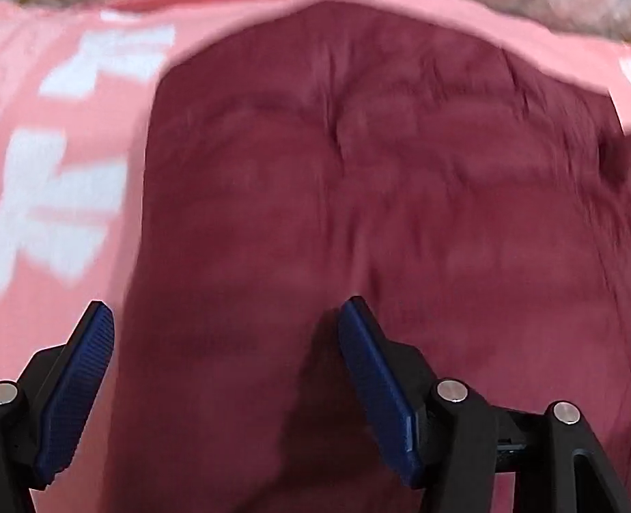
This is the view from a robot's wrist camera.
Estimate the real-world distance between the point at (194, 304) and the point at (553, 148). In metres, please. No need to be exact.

~0.15 metres

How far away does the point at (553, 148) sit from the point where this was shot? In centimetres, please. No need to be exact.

Looks like 16 centimetres.

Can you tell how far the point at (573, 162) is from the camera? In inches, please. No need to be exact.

Depth: 6 inches.

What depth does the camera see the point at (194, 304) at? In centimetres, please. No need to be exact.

Approximately 11 centimetres.

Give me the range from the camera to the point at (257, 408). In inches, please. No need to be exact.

About 4 inches.

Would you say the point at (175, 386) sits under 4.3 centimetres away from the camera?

no

